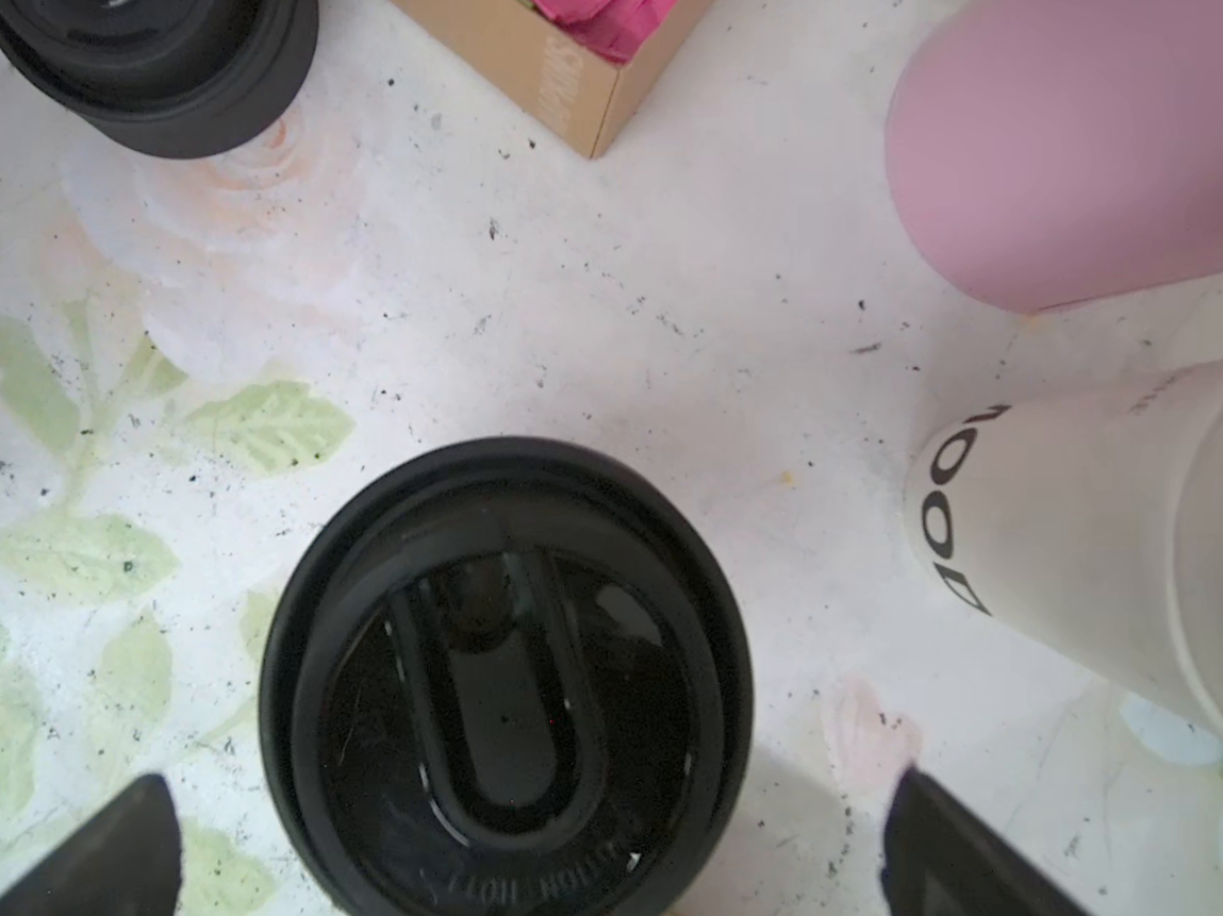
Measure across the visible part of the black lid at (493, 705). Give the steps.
Real size ≈ 8.4 cm
Opposite edges: (261, 705), (750, 705)
Apparent size = 750 − 261 = 489 px
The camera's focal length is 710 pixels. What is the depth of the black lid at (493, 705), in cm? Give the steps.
Depth = focal length × real size ÷ apparent size = 710 × 8.4 ÷ 489 = 12.2 cm
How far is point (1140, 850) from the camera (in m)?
0.244
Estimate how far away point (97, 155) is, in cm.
23.7
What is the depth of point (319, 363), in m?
0.238
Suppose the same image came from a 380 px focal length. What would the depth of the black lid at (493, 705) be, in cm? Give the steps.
Depth = focal length × real size ÷ apparent size = 380 × 8.4 ÷ 489 = 6.5 cm
